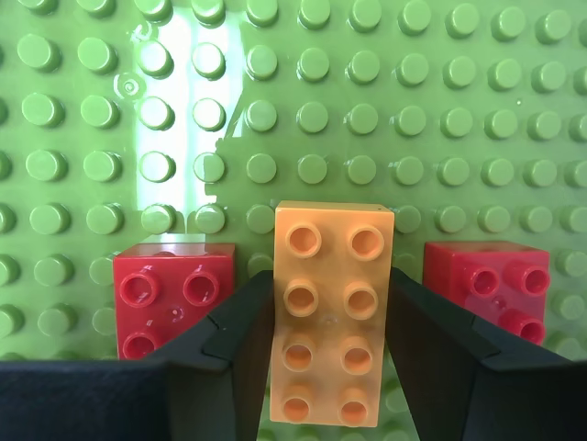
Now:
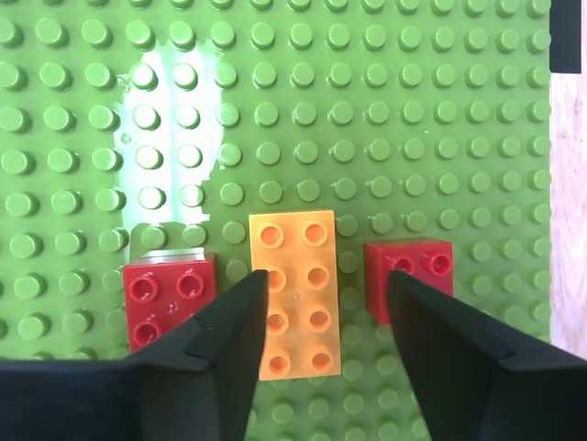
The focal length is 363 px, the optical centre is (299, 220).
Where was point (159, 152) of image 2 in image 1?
[169, 107]
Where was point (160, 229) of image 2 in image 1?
[165, 208]
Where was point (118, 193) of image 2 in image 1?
[114, 158]
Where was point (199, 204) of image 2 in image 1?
[218, 179]
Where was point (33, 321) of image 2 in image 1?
[1, 315]
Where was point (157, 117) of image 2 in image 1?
[169, 59]
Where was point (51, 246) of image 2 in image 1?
[26, 222]
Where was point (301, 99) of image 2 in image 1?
[360, 47]
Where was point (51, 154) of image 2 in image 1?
[27, 101]
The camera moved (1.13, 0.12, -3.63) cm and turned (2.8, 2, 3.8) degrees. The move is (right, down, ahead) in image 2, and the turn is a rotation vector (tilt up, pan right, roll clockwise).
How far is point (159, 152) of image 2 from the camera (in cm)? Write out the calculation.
Match in image 1: (169, 107)
Lens distortion: small
Without the rotation = (169, 107) rotated by (-2.8, -2, -3.8) degrees = (150, 134)
Parallax in y = 134 - 152 = -18 px
Pixels from centre = 134 - 220 = -86 px
Depth = (focal length * move down - pixels from centre * move ahead) / parallax = (363 * 0.12 - (-86) * (-3.63)) / (-18) = (43.56 - 312.18) / (-18) = -268.62 / (-18) = 14.9 cm
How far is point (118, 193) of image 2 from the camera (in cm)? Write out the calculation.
Match in image 1: (114, 158)
Lens distortion: small
Without the rotation = (114, 158) rotated by (-2.8, -2, -3.8) degrees = (96, 188)
Parallax in x = 96 - 118 = -22 px
Pixels from centre = 96 - 299 = -203 px
Depth = (focal length * move right - pixels from centre * move ahead) / parallax = (363 * 1.13 - (-203) * (-3.63)) / (-22) = (410.19 - 736.89) / (-22) = -326.7 / (-22) = 14.8 cm
